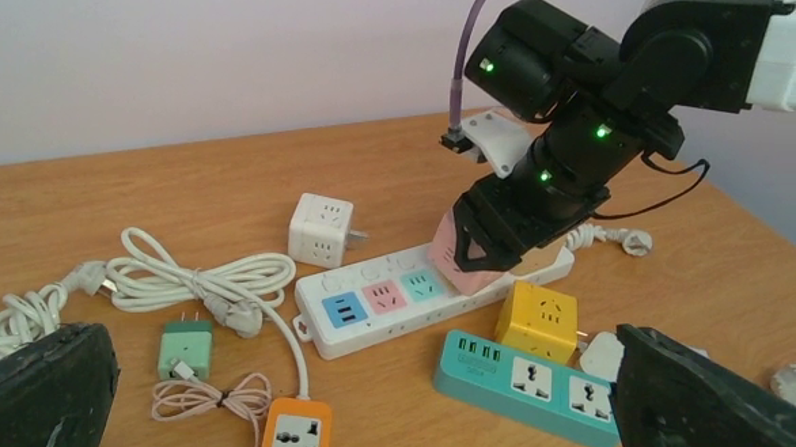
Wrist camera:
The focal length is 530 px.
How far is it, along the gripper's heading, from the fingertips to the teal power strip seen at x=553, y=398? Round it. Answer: ~0.25 m.
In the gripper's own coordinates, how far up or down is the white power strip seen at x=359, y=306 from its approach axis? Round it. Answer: 0.26 m down.
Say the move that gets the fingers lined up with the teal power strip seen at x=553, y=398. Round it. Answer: 0.16 m right; 0.30 m down.
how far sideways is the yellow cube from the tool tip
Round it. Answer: 0.15 m right.
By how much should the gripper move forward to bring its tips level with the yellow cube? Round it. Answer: ~0.29 m.
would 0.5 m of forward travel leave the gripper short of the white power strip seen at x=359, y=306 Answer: No.
